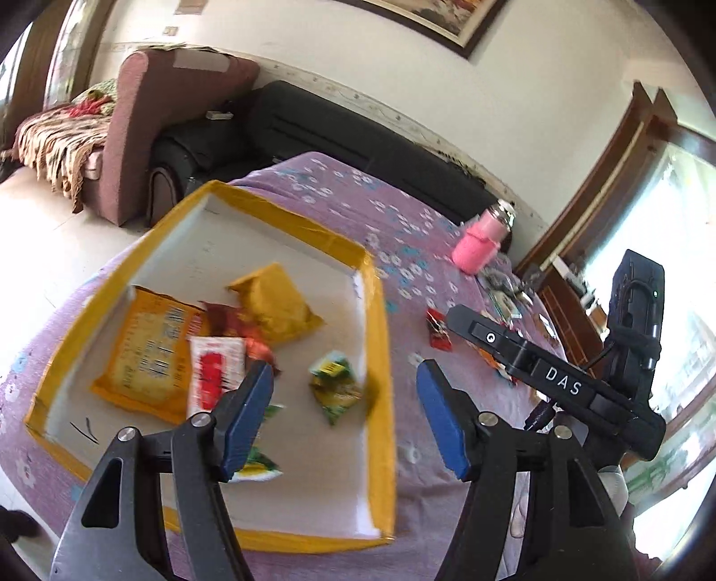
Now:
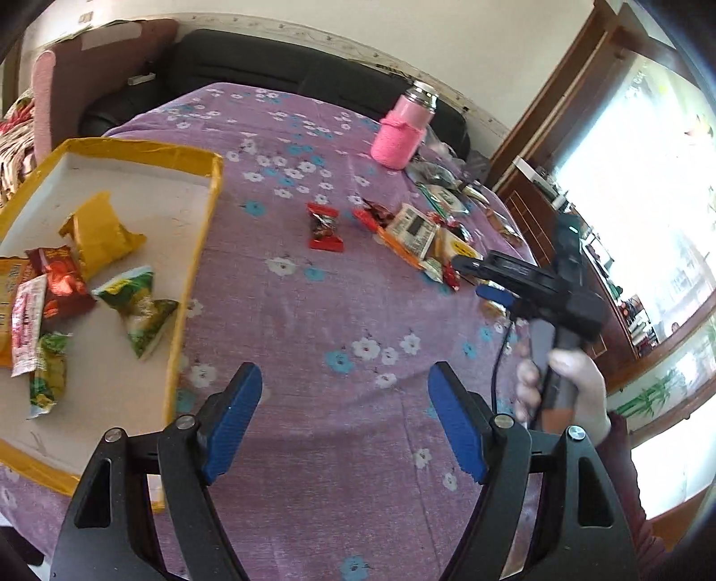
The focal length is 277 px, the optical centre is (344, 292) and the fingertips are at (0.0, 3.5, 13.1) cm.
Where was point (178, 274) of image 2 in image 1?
[356, 360]
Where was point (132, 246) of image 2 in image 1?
[310, 326]
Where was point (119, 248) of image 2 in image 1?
[300, 325]
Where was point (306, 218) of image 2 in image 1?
[424, 320]
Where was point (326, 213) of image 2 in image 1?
[438, 317]
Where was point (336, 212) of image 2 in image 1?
[443, 317]
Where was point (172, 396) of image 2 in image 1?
[394, 469]
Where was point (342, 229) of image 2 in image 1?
[447, 332]
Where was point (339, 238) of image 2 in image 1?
[448, 341]
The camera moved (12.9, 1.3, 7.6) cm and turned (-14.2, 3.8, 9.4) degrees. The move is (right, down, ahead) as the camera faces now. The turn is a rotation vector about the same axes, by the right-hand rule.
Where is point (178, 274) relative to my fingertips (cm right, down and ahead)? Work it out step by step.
Match in image 1: (356, 360)
Lens distortion: too large to triangulate
Depth by eye ≈ 19.7 cm
Right of the camera ≈ -13.6 cm
Down from the camera ≈ -1.5 cm
From the fingertips = (right, down, depth) − fingertips = (-13.6, -1.5, 19.7) − (0.0, 3.5, 13.1) = (-13.6, -5.0, 6.6) cm
If I closed now, would that point be between the fingertips? no
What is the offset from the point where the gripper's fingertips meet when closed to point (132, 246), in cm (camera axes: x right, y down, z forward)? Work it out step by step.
Match in image 1: (310, 326)
Lens distortion: too large to triangulate
Depth by eye ≈ 17.6 cm
Right of the camera ≈ -17.5 cm
Down from the camera ≈ -3.8 cm
From the fingertips = (right, down, depth) − fingertips = (-17.5, -3.8, 17.6) − (0.0, 3.5, 13.1) = (-17.5, -7.3, 4.5) cm
If I closed now, would that point be between the fingertips? no
